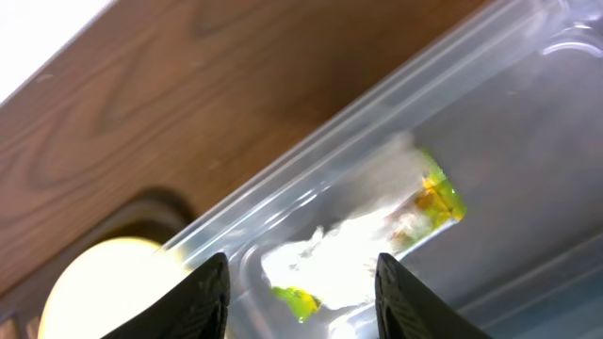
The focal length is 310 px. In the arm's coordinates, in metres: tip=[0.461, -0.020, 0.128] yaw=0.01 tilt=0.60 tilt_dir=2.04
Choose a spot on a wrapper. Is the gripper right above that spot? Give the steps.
Wrapper: pixel (363, 250)
Going straight down, the gripper lands at: (351, 236)
Error right in the image ≈ 0.008 m
Error up in the image ≈ -0.009 m
Image right, in the arm's axes = (cos(yaw), sin(yaw)) = (cos(0.01), sin(0.01)) = (1.000, 0.010)
Image up, in the arm's axes = (-sin(yaw), cos(yaw)) = (-0.010, 1.000)
Move = error right × image right + error up × image up = 0.008 × (1.000, 0.010) + (-0.009) × (-0.010, 1.000) = (0.008, -0.009) m
New position = tip + move = (0.461, -0.020) + (0.008, -0.009) = (0.469, -0.029) m
Length of the move = √(0.008² + (-0.009)²) = 0.012 m
Lined up (within 0.02 m)? 0.012 < 0.02, so yes
